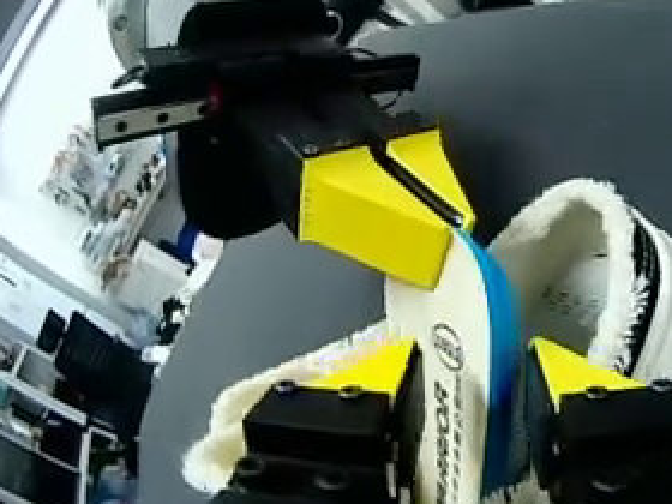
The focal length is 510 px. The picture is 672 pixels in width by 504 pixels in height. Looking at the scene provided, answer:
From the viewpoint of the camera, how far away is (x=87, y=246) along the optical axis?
459.3 cm

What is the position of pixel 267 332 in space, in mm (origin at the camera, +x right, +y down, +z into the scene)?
(-58, 67, 417)

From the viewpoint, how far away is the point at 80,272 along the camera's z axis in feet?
14.637

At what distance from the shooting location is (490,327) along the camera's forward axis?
111 millimetres

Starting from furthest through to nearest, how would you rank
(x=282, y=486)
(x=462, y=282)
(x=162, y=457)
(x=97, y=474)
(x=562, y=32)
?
(x=97, y=474)
(x=162, y=457)
(x=562, y=32)
(x=462, y=282)
(x=282, y=486)

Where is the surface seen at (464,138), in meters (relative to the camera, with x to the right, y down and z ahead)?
(0.075, -0.067, 0.288)

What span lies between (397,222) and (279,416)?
58 millimetres

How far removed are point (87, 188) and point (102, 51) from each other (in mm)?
1290

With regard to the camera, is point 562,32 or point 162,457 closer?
point 562,32

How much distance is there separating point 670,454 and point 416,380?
0.203ft

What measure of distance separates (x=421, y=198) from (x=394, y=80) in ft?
0.314

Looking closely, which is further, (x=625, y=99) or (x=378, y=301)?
(x=378, y=301)

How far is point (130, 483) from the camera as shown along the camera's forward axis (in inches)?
114.96

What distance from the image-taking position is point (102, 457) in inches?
117.18

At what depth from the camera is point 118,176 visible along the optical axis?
4.611 meters

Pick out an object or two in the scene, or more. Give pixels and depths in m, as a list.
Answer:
- shoe (630, 279): 0.101 m
- white insole (457, 315): 0.122 m

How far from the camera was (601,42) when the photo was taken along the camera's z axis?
21.5 centimetres

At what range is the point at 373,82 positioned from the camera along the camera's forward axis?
0.200 m
